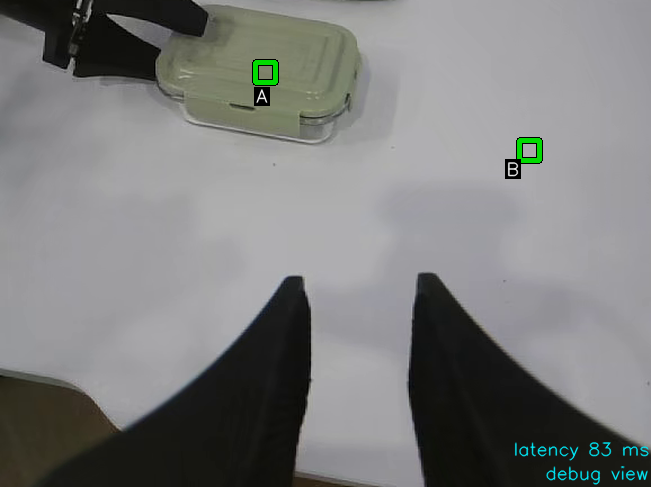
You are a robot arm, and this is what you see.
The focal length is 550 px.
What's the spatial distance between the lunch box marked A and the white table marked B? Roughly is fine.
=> 0.22 m
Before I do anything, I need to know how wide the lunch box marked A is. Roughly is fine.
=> 0.10 m
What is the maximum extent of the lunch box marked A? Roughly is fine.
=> 0.15 m
